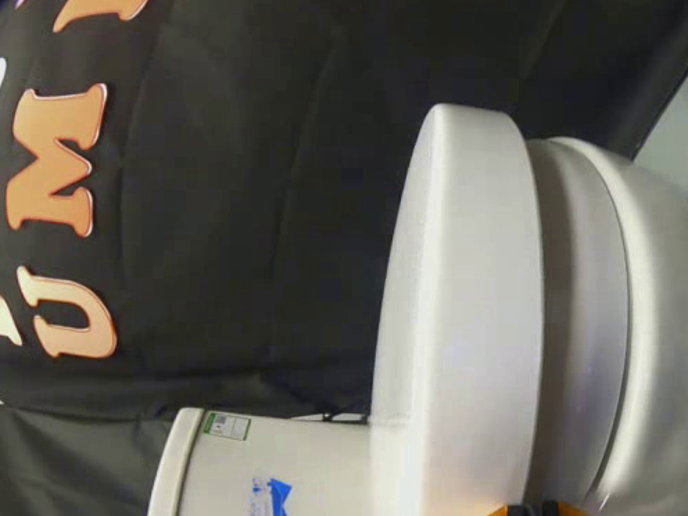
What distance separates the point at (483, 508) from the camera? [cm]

11.6 cm

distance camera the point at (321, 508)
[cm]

46.7 cm

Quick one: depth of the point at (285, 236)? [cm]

112.9 cm

